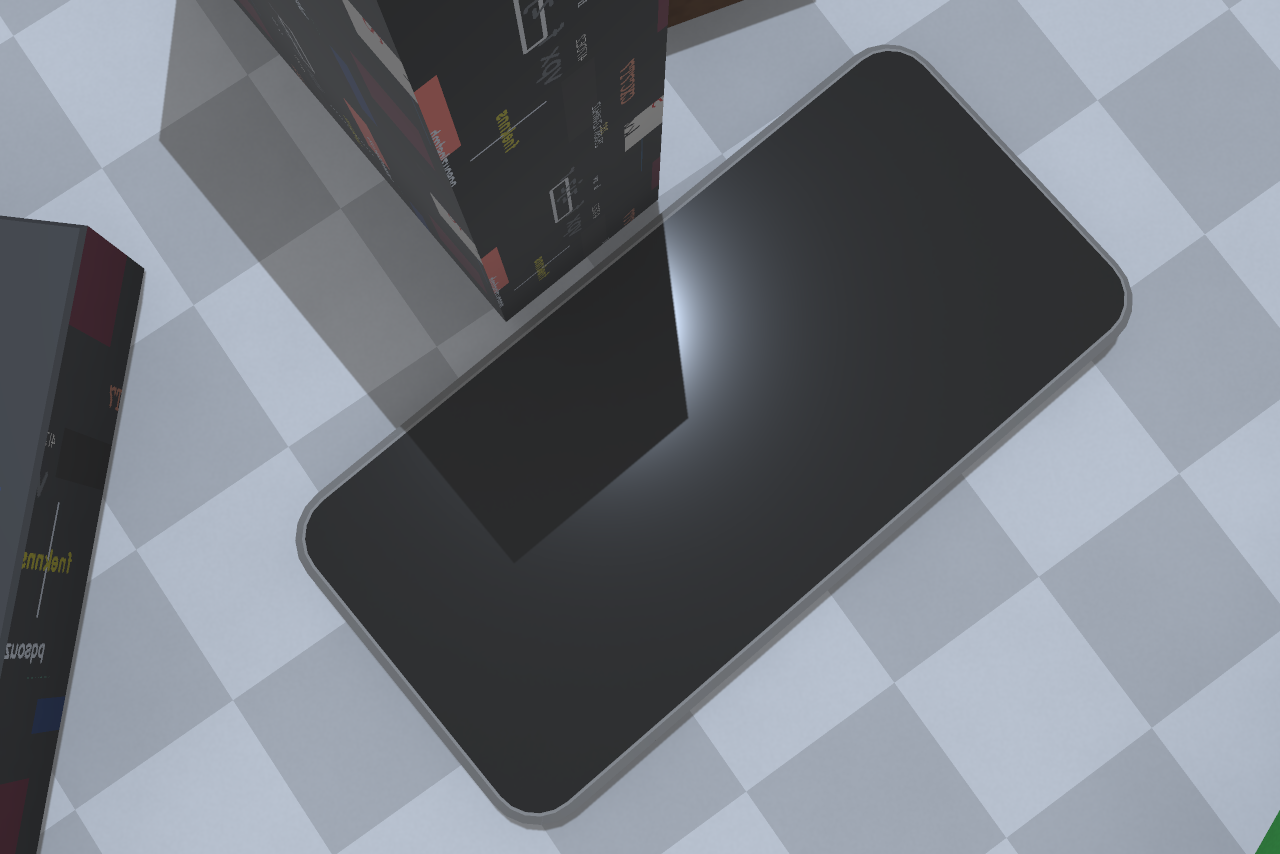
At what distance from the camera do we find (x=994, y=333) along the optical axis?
22.5cm

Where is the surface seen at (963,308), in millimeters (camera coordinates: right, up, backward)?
(56, 20, -226)

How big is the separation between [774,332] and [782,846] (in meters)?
0.087

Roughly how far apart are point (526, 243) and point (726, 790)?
0.097 metres

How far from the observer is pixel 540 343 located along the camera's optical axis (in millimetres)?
225

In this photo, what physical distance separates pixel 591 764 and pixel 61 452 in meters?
0.099

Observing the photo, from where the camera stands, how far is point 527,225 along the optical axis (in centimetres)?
19.7

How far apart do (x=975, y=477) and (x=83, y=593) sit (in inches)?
6.12

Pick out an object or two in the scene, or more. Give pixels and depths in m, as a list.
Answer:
- phone [710,430]: 0.222 m

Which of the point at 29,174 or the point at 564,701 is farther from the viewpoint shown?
the point at 29,174

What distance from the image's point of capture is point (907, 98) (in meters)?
0.232

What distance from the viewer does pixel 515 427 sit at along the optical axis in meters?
0.222

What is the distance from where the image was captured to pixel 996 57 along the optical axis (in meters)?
0.242

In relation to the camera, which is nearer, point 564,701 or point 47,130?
point 564,701

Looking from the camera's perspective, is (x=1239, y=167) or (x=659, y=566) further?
(x=1239, y=167)

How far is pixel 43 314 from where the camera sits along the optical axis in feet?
0.678

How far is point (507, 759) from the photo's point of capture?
21.4 cm

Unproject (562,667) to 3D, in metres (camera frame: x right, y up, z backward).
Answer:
(-0.013, -0.040, -0.216)
